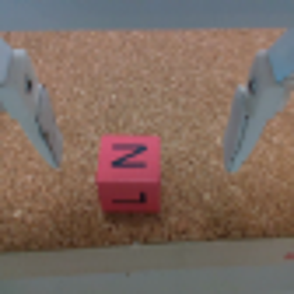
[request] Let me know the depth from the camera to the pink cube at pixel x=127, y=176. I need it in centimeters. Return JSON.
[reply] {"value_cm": 19.5}
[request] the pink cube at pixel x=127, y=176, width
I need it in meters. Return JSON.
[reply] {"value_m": 0.032}
